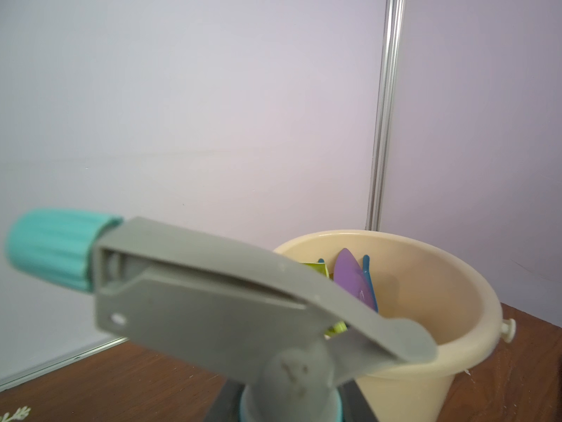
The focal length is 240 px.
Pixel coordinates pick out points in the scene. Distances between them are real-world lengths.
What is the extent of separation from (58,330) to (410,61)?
88.0cm

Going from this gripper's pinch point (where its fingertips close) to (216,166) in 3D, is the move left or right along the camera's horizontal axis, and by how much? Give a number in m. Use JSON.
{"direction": "left", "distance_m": 0.129}

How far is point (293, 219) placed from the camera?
1.975ft

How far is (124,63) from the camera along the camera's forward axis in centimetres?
36.9

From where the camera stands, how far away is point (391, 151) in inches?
26.16

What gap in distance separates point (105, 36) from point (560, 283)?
2.768 feet

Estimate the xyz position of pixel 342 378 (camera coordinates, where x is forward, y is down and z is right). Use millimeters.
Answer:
(61, 42, 17)

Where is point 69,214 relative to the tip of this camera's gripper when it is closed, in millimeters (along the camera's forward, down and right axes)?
(-34, -56, -53)

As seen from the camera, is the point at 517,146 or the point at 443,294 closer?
the point at 443,294

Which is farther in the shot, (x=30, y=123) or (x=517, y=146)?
(x=517, y=146)

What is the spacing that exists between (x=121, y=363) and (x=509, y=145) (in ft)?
2.547

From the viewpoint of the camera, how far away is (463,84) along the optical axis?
50.3 cm

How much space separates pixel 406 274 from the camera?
0.309m

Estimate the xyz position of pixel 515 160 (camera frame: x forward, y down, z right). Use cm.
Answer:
(45.1, -9.1, 45.5)

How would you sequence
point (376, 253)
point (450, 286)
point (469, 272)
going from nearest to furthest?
1. point (469, 272)
2. point (450, 286)
3. point (376, 253)

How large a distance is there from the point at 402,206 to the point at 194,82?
0.582 meters

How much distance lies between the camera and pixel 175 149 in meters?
0.429

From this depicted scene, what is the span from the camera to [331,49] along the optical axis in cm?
54.9

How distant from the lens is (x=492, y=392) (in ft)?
0.937

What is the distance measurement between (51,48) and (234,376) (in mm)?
458

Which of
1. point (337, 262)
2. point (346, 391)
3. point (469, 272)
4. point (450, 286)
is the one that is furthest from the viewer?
point (337, 262)

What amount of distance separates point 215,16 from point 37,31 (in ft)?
0.781

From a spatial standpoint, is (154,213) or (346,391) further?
(154,213)

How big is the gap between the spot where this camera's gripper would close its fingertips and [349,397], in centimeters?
3.1

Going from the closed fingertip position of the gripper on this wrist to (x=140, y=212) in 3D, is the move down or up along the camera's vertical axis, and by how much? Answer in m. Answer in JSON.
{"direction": "up", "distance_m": 0.053}

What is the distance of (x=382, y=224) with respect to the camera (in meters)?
0.732

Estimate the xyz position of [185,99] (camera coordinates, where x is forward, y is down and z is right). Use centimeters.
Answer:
(42.0, -17.5, -16.3)
